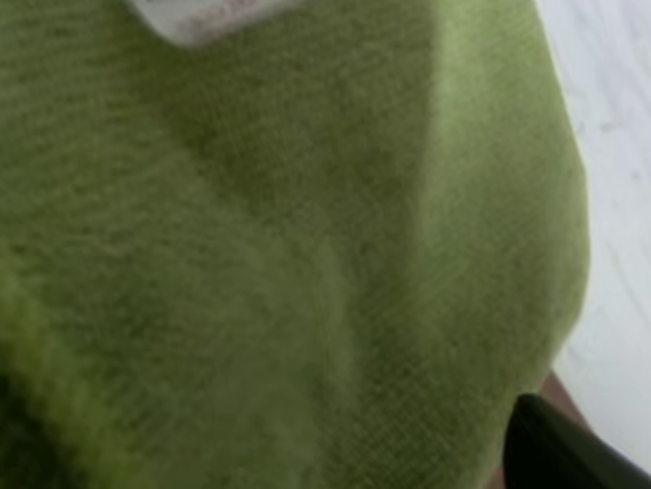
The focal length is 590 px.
Operator: Does pixel (637, 179) fall at a range of less than 190mm from the camera?
Robot: No
Operator: Which is further off, pixel (648, 300) or pixel (624, 165)?
Robot: Pixel (648, 300)
Operator: Depth check: which is nearer the camera, pixel (626, 255) or pixel (565, 482)?
Robot: Pixel (565, 482)
Operator: Checking: how far is pixel (284, 145) from my camera right now? Report lengths in mm.
Robot: 84mm
Operator: Pixel (417, 269) — depth? Report lengths in mm.
Robot: 98mm
Operator: Q: distance between pixel (637, 179) and pixel (284, 145)? Report lengths in mm.
Robot: 254mm
